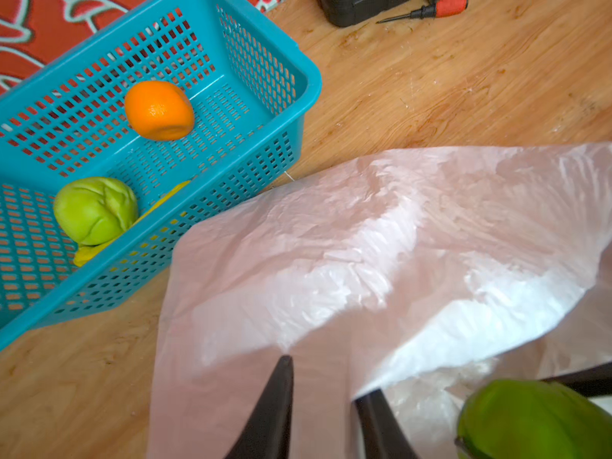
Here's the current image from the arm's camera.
Query: Suppose the picture were reflected as in a mirror. Where would the gripper sit relative to the bumpy green fruit located at (96, 206), right or left?
(a) right (b) left
Result: (b)
Query: After a vertical cut through the gripper's center, which piece, left or right, should I keep to hold on to the orange located at (160, 113)?
(a) left (b) right
Result: (a)
Query: Where would you grab the teal basket located at (52, 134), its left or right side, to pull it in toward the middle of the image?
(a) left (b) right
Result: (b)
Query: If only the left half of the picture were blacked out, would the teal basket located at (52, 134) be mostly blacked out too?
(a) no (b) yes
Result: (b)
